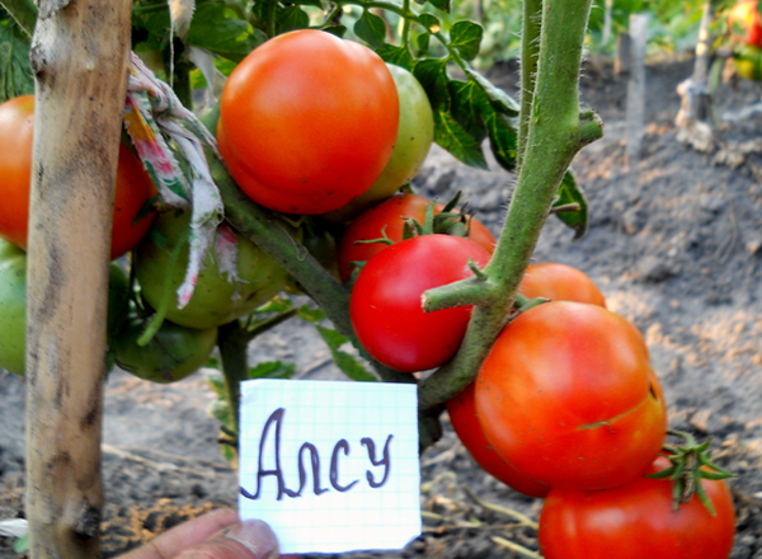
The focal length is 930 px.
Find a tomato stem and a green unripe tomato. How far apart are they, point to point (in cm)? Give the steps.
Tomato stem: at (292, 261), depth ~ 40.0 cm
Green unripe tomato: at (210, 282), depth ~ 40.4 cm
Gap across the image ~ 3.7 cm
Depth gap = 40.4 - 40.0 = 0.4 cm
Total distance = sqrt(gap across the image**2 + depth gap**2) = sqrt(3.7**2 + 0.4**2) = 3.7 cm
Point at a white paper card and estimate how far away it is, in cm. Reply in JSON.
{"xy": [339, 459], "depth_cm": 35.9}
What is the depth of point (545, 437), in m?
0.344
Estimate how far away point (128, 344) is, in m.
0.439
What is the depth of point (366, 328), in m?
0.381
